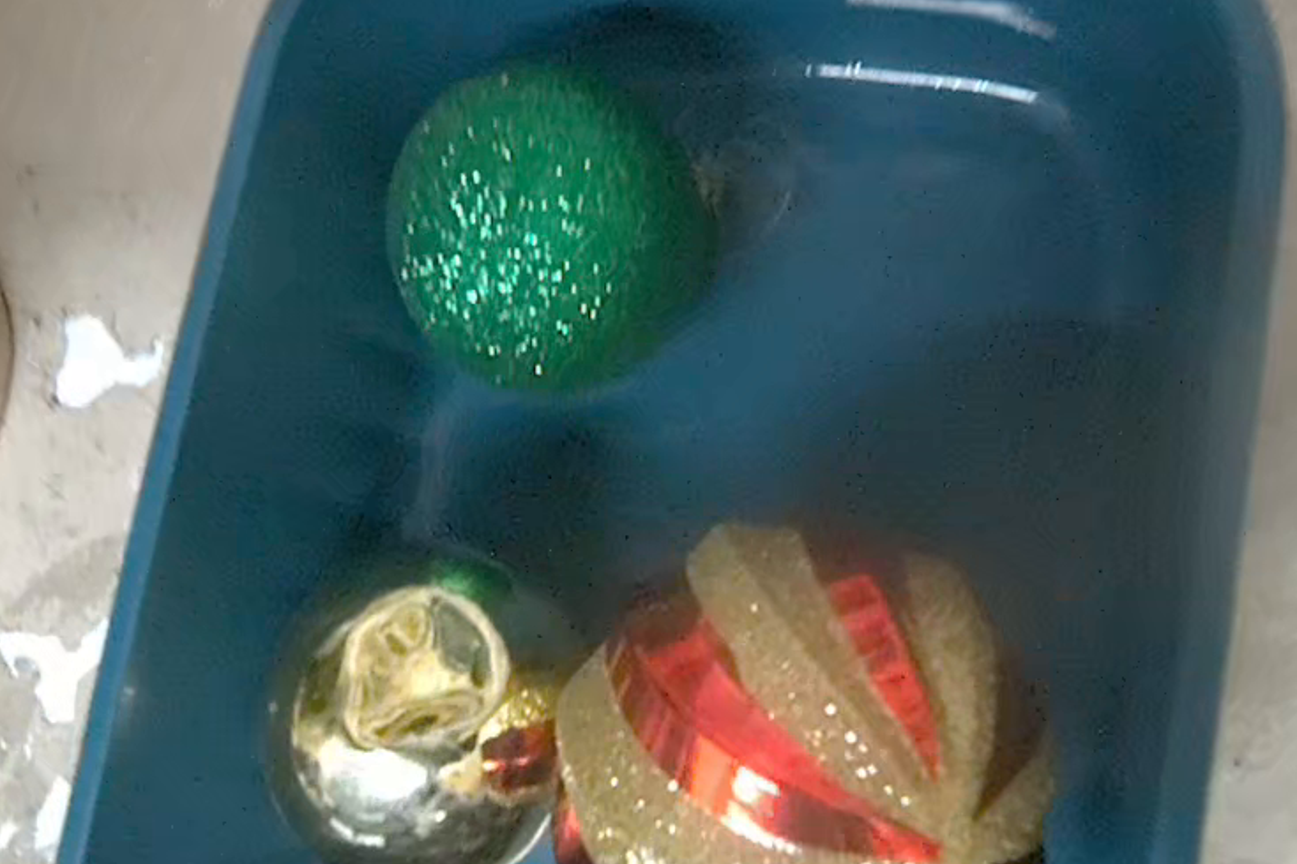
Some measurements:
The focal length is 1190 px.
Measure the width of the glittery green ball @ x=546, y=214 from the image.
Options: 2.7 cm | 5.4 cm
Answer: 5.4 cm
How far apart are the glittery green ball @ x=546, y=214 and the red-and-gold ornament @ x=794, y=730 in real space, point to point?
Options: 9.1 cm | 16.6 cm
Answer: 9.1 cm
